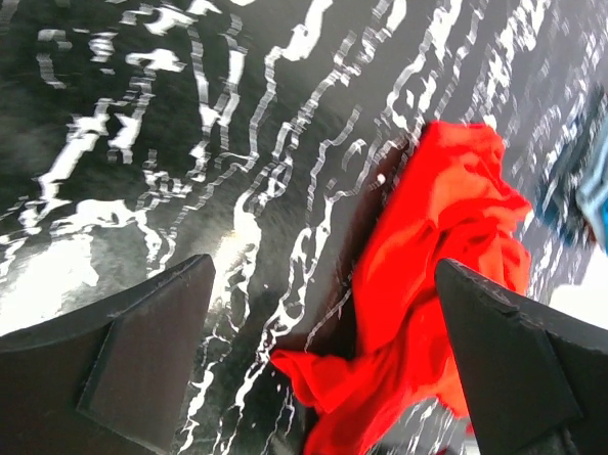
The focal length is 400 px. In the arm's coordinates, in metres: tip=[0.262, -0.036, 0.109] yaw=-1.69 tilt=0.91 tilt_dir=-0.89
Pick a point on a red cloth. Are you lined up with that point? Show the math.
Red cloth: pixel (451, 209)
Going straight down, the gripper lands at: (203, 211)
Offset right in the image ≈ 0.212 m
Offset up in the image ≈ -0.028 m
Image right, in the arm's axes = (cos(yaw), sin(yaw)) = (cos(-1.69), sin(-1.69)) = (-0.119, -0.993)
Image up, in the arm's axes = (-sin(yaw), cos(yaw)) = (0.993, -0.119)
Move = offset right × image right + offset up × image up = 0.212 × (-0.119, -0.993) + (-0.028) × (0.993, -0.119) = (-0.053, -0.207) m
Goal = tip + move = (0.262, -0.036) + (-0.053, -0.207) = (0.209, -0.243) m
Length of the move = √((-0.053)² + (-0.207)²) = 0.214 m
Lined up (within 0.02 m)? 0.214 ≥ 0.02, so no
